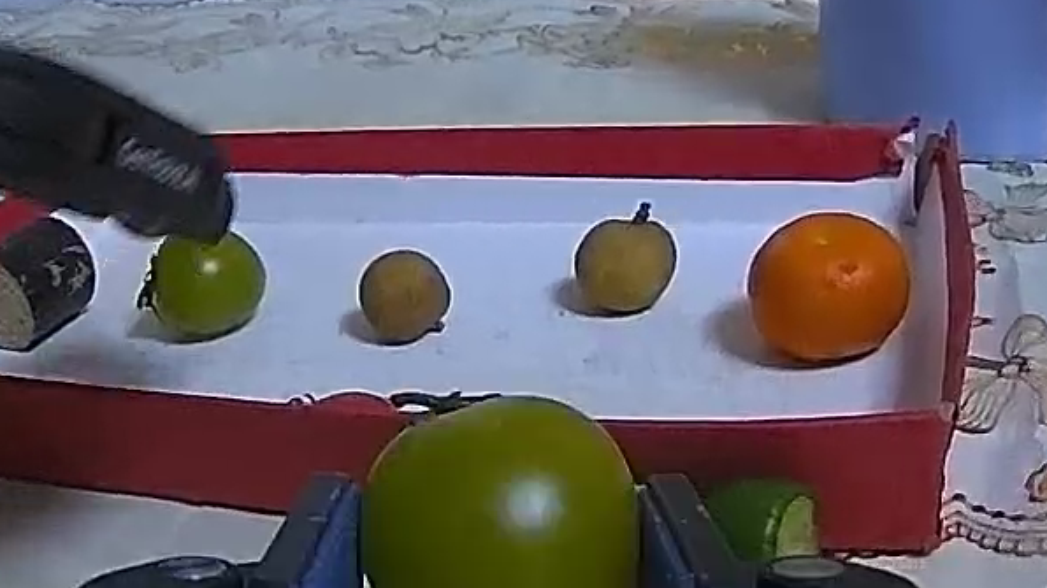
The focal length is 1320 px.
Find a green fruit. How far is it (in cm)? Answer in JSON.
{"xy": [206, 283], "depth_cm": 39.6}
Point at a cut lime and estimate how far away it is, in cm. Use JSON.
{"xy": [768, 516], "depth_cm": 24.7}
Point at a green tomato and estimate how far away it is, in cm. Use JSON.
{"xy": [505, 543], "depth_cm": 12.5}
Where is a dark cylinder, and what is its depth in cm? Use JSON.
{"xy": [30, 283], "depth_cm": 40.2}
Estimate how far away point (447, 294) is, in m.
0.395
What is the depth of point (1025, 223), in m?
0.433
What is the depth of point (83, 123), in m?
0.207
